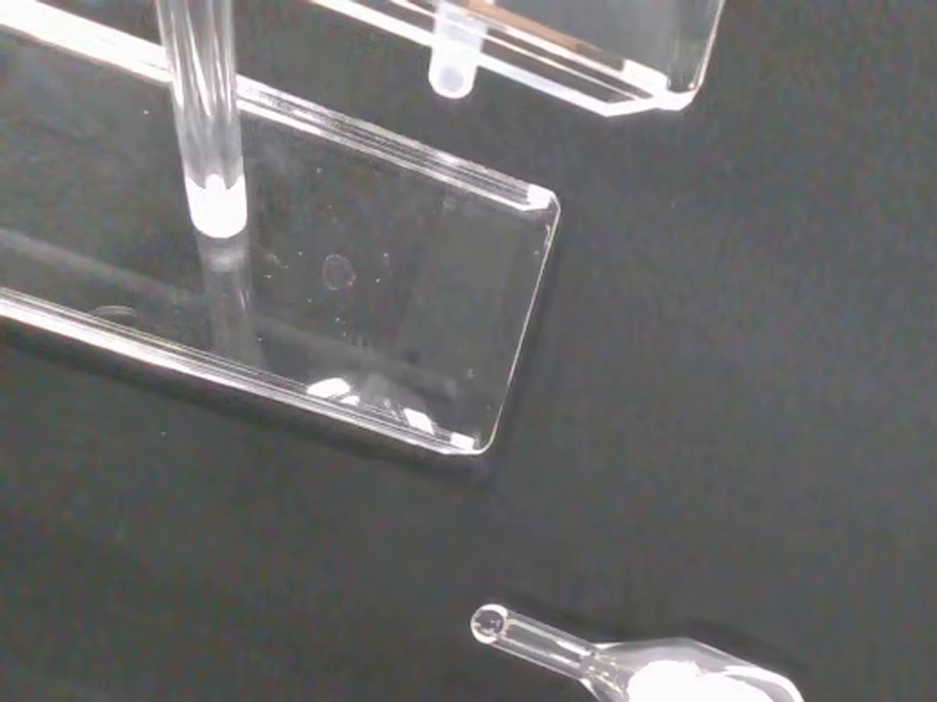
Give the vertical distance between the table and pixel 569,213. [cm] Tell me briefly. Relative to the table, the height of pixel 569,213 is 0.0 cm.
